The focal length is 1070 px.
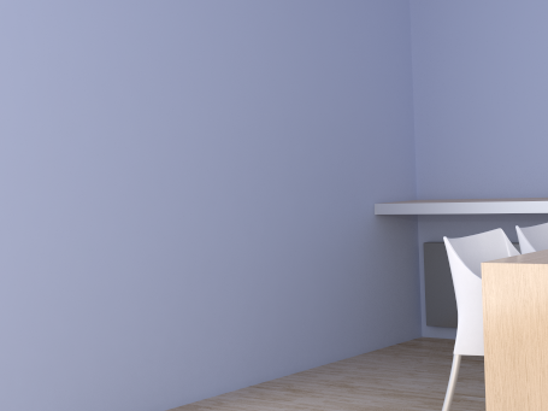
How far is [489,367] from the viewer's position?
359cm

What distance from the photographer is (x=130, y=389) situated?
4.66m

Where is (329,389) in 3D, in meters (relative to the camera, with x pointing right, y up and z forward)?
(0.27, -0.88, 5.08)

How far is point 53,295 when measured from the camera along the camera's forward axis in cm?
434

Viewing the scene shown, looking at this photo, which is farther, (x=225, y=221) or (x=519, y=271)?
(x=225, y=221)

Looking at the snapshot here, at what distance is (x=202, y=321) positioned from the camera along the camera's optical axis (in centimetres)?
501

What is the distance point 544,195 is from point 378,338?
4.08ft

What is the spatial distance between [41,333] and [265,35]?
1962 mm

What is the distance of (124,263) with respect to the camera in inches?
183

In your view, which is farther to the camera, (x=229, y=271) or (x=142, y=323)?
(x=229, y=271)

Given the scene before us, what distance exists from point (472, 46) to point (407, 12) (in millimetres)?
483

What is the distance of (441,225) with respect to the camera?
6.38 meters

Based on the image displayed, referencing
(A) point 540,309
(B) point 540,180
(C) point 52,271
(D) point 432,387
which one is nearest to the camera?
(A) point 540,309

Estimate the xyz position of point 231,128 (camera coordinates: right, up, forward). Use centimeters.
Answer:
(-20, 37, 519)

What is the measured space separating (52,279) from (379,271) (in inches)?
93.1

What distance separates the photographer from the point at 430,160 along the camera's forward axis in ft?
21.0

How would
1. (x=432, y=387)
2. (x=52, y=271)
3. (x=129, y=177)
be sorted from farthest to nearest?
(x=432, y=387) → (x=129, y=177) → (x=52, y=271)

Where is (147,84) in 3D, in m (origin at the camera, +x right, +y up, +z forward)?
(-0.56, 0.53, 4.76)

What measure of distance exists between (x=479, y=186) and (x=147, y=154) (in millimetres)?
2277

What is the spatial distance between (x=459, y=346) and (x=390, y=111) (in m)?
2.65

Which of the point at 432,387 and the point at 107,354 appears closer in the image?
the point at 107,354

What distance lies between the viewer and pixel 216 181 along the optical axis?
5093mm

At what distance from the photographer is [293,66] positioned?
556 cm
